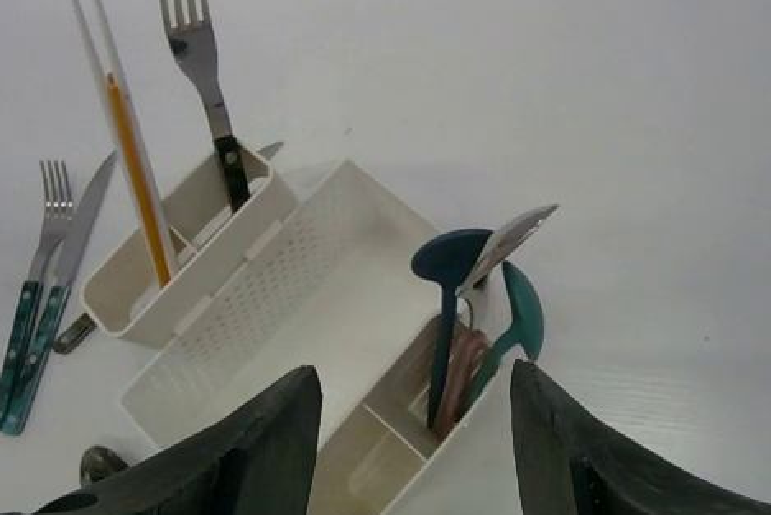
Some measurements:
gripper axis vs the teal spoon located at [518, 324]: inside 39 mm?
no
With 50 mm more along my pointing direction, would I still be short of the teal spoon located at [518, 324]?
yes
Project the fingertip-to-dark-handled fork located at [201, 48] vector onto the approach axis: how long is it? [mm]
227 mm
